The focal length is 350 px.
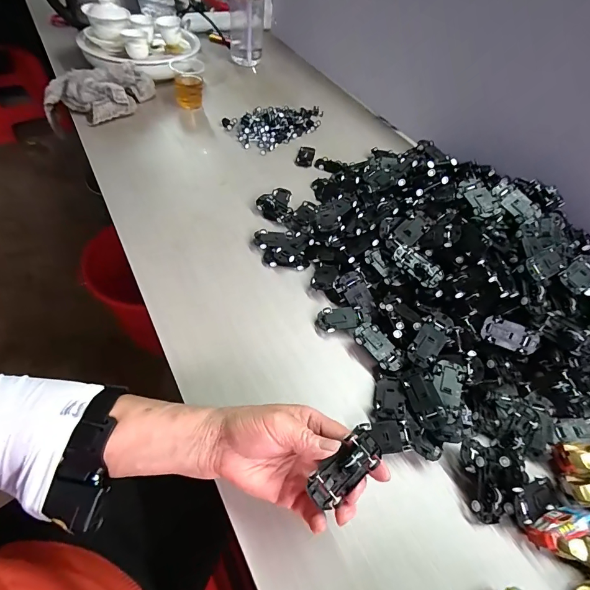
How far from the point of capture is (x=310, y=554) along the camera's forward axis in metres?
0.304

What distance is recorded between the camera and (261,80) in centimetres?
89.0

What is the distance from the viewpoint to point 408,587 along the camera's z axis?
0.985ft

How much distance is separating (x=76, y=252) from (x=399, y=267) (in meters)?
1.295

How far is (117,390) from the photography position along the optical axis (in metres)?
0.323

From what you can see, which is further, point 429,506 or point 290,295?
point 290,295

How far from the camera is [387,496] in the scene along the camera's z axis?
337 millimetres

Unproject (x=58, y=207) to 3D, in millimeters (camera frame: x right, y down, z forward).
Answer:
(-989, -365, 1470)

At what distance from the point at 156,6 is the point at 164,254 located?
104.2 centimetres

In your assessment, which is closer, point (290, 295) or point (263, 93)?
point (290, 295)

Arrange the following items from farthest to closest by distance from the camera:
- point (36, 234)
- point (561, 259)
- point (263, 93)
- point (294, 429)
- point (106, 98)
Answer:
point (36, 234) > point (263, 93) > point (106, 98) > point (561, 259) > point (294, 429)

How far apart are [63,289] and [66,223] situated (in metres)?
0.283

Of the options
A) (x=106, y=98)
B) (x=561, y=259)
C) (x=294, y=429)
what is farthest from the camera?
(x=106, y=98)

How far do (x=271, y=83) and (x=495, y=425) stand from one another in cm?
89.0

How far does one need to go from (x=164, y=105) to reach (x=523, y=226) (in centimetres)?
69.1

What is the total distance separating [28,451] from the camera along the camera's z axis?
0.277m

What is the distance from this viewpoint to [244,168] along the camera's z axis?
628mm

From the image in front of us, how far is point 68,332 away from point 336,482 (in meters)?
1.338

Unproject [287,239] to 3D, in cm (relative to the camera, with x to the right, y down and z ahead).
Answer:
(-1.0, -8.1, 51.0)

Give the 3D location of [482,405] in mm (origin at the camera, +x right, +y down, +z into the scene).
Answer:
(208, 122, 388)

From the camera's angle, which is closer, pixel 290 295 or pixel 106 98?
pixel 290 295

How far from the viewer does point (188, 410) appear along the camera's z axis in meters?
0.314

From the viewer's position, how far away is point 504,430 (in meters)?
0.374
